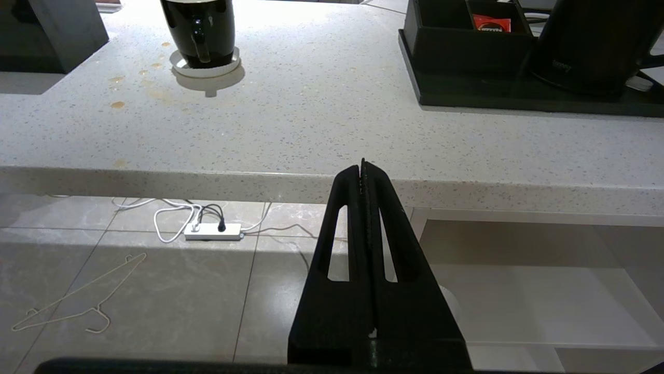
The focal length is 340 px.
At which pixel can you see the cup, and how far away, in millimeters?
[199,31], 410 millimeters

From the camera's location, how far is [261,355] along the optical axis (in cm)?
102.2

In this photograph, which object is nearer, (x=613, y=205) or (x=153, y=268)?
(x=613, y=205)

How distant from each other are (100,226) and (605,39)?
62.02 inches

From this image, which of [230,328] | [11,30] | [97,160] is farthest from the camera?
[230,328]

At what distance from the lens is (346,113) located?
399 mm

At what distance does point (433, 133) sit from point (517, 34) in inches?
8.50

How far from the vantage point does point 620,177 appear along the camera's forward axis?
32.6 centimetres

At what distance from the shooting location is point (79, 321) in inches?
41.74

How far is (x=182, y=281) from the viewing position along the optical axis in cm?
116.5

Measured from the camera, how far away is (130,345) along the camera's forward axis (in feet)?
3.35

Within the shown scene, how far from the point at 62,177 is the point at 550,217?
0.48 m

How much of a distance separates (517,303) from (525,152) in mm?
420

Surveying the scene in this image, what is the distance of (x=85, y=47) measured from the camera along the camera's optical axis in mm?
491

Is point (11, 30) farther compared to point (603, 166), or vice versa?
point (11, 30)

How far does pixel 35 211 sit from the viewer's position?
1326 mm

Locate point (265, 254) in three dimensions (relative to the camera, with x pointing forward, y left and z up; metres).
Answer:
(1.247, 0.257, -0.251)

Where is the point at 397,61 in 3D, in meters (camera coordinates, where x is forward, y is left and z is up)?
(0.510, -0.097, 0.193)
